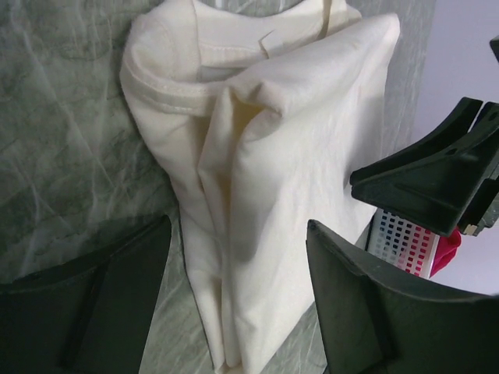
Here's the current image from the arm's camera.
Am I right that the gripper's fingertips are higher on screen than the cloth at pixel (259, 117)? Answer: No.
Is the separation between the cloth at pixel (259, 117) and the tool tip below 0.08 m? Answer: Yes.
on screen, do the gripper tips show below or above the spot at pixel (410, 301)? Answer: Above.
